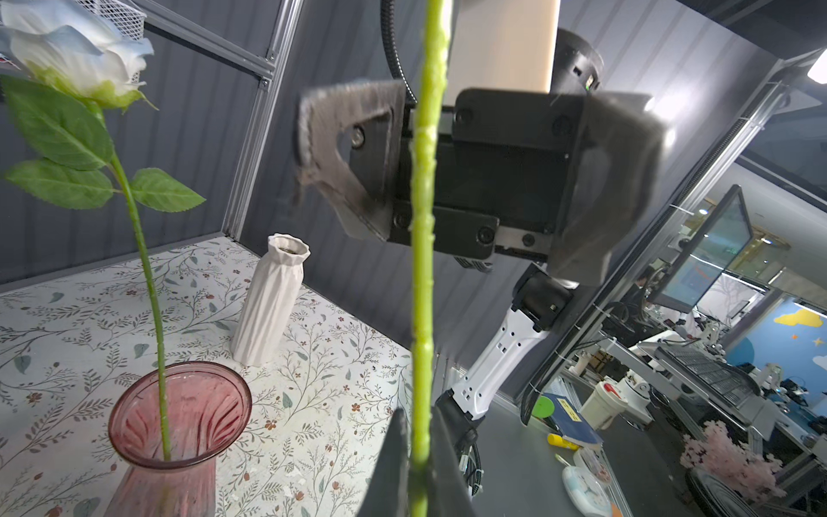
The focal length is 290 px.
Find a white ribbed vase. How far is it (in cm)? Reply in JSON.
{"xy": [280, 270], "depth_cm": 48.9}
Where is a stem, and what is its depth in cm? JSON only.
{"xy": [162, 403], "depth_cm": 25.9}
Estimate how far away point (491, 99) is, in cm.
12.1
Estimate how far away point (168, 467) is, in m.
0.216
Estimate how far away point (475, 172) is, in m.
0.134
